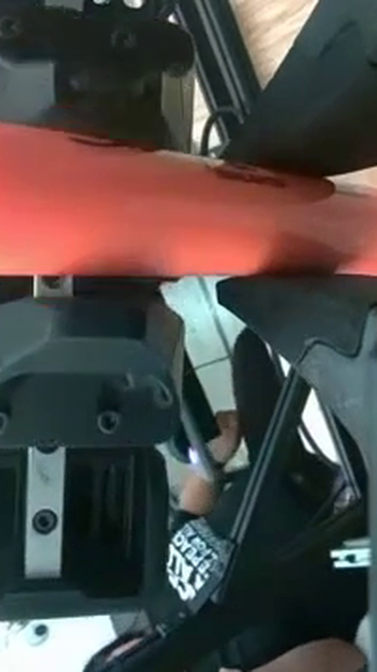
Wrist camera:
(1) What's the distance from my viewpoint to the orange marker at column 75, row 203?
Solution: 6.7 cm
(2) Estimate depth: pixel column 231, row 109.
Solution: 59.6 cm
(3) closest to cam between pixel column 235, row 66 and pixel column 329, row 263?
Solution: pixel column 329, row 263
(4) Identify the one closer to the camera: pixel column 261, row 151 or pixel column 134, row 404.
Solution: pixel column 261, row 151
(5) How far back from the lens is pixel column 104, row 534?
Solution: 16.6 cm
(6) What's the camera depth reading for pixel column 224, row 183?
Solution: 8.2 cm
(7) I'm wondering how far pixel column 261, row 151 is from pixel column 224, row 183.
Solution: 1.0 cm
